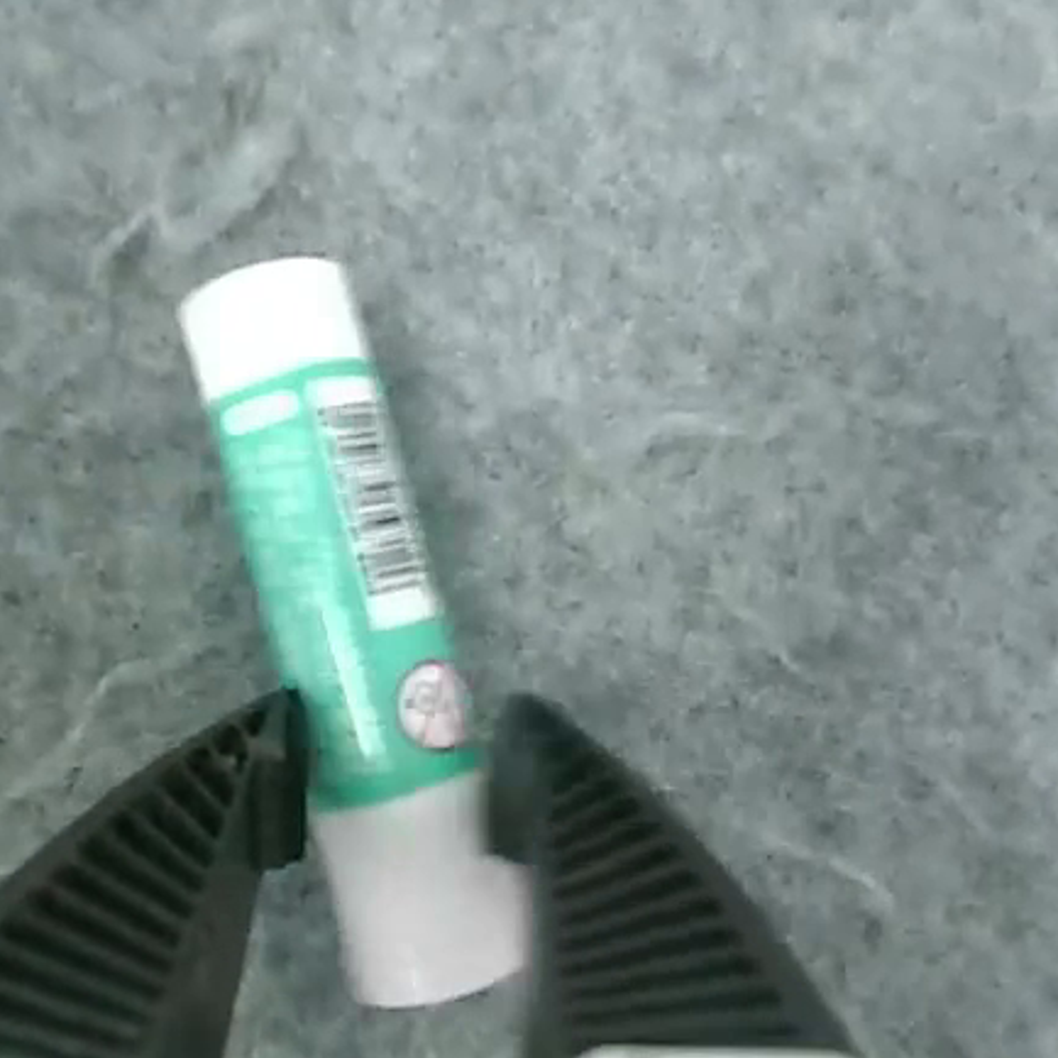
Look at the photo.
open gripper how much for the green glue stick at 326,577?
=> 2.0 centimeters
